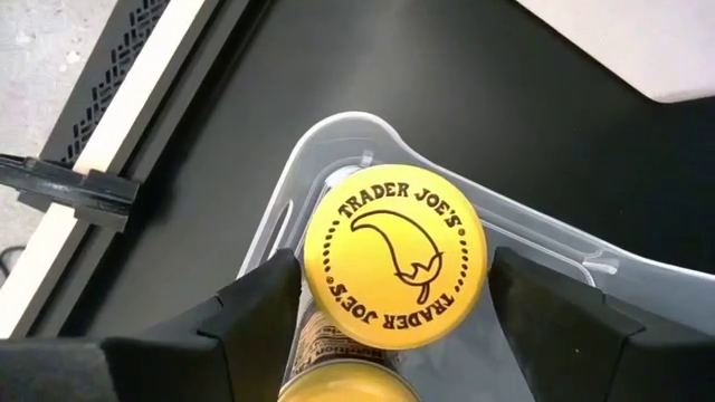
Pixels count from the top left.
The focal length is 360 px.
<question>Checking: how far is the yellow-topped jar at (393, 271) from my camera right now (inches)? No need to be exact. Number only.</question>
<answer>4</answer>
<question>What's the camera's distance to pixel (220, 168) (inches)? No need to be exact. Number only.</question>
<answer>8</answer>
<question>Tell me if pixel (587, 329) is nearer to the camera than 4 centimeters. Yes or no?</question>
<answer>no</answer>
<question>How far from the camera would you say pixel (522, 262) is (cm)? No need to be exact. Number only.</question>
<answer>9</answer>
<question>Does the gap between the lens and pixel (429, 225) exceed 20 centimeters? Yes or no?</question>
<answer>no</answer>
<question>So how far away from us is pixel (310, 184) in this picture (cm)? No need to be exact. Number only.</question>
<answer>20</answer>
